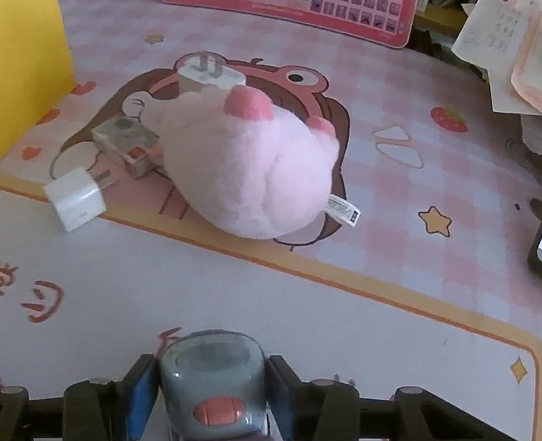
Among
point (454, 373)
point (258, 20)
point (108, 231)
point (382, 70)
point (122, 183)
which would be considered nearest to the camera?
point (454, 373)

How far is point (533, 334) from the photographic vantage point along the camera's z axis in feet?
0.698

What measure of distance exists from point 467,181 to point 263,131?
199mm

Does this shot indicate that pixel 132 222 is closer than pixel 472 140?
Yes

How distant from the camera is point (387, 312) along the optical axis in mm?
213

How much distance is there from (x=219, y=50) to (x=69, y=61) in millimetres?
148

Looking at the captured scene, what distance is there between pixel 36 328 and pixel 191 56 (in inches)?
11.50

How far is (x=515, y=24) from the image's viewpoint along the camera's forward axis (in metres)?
0.341

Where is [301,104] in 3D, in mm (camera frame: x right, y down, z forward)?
(27, -97, 329)

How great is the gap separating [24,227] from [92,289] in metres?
0.072

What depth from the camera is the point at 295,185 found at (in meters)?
0.189

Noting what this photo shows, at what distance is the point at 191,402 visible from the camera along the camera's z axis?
115 mm

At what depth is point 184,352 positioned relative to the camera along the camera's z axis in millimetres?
128

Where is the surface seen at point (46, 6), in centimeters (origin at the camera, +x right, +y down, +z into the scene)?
(-16.7, -17.6, 25.1)

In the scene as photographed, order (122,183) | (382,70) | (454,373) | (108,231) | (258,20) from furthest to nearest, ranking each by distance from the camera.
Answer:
(258,20), (382,70), (122,183), (108,231), (454,373)

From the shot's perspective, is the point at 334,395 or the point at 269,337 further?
the point at 269,337

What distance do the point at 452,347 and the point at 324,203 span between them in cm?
10.8

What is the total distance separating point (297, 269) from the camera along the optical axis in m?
0.225

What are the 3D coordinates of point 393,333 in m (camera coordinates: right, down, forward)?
(0.068, 0.059, 0.205)

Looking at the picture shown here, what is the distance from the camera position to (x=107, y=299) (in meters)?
0.199

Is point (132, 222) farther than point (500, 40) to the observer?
No

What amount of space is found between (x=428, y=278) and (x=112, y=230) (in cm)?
19.3

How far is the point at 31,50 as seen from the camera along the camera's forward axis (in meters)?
0.255
